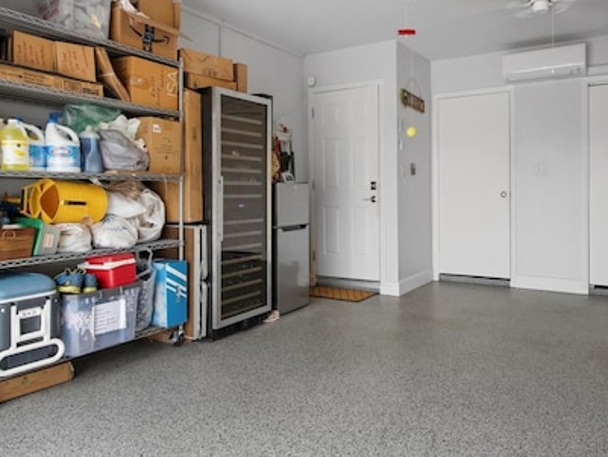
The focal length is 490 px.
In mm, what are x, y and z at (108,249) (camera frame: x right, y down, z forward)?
(-1115, 113, 3018)

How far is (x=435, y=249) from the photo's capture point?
5.60m

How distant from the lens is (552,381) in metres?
2.61

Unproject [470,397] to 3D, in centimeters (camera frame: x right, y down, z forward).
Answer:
(85, 84, 248)

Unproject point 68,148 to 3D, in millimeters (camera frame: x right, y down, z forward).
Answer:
(-1241, -437, 2768)

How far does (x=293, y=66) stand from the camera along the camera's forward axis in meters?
5.22

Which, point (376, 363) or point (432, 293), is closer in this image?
point (376, 363)

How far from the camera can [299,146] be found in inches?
209

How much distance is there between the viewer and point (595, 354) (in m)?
3.01

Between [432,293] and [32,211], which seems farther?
[432,293]

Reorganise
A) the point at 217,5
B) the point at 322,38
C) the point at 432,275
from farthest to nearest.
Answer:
1. the point at 432,275
2. the point at 322,38
3. the point at 217,5

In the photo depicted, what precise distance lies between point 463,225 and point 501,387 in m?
3.06

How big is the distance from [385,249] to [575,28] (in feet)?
9.03

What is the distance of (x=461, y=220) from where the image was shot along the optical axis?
17.7 feet

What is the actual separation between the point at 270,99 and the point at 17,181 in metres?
1.83

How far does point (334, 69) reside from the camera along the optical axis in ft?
16.9

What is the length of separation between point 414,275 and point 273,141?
2.05m

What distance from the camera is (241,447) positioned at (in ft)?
6.93

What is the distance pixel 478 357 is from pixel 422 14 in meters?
2.75

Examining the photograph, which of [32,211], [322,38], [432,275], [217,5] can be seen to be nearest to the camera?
[32,211]

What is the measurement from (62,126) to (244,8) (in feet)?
6.17

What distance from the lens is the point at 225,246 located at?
3.67m
